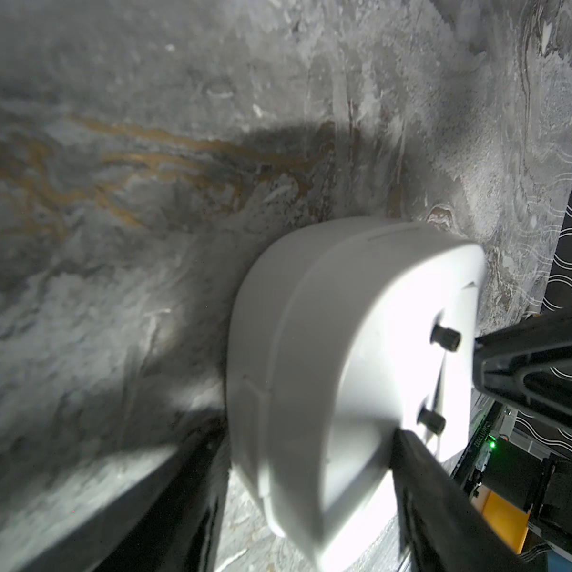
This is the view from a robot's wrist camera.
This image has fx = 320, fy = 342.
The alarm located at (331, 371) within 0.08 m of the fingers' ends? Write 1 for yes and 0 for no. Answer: 1
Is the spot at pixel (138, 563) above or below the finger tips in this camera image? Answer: below
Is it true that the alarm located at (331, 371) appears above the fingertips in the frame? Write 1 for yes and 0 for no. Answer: 1
